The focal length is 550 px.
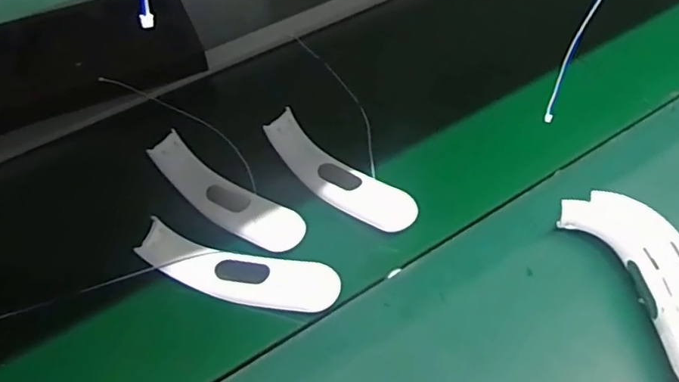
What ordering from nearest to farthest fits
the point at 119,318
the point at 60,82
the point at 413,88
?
1. the point at 119,318
2. the point at 60,82
3. the point at 413,88

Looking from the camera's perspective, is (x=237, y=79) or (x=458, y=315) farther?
(x=237, y=79)

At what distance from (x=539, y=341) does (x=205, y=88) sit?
1.749 feet

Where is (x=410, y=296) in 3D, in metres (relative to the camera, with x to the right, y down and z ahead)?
(0.071, 0.105, 0.552)

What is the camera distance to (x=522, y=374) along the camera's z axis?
1.655 feet

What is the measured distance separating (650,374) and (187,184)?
19.46 inches

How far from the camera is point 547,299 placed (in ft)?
1.792

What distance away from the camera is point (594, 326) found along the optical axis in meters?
0.526

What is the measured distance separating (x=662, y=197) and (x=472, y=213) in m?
0.221

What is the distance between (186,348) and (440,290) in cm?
27.9

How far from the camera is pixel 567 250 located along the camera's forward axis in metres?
0.578

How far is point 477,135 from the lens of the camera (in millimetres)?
663

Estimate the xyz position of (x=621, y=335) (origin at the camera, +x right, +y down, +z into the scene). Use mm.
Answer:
(263, 135, 521)

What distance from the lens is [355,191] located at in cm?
61.6

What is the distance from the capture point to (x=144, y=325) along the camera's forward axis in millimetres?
581

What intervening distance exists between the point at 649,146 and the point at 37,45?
2.593 ft

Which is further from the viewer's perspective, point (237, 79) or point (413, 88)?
point (413, 88)

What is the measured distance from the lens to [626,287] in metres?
0.551

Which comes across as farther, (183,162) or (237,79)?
(237,79)

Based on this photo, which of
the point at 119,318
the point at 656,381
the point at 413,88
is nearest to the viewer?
the point at 656,381

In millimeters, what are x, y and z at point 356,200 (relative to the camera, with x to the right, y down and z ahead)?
(19, 11, 607)

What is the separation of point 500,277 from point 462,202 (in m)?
0.094

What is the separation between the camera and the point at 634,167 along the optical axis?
644 millimetres
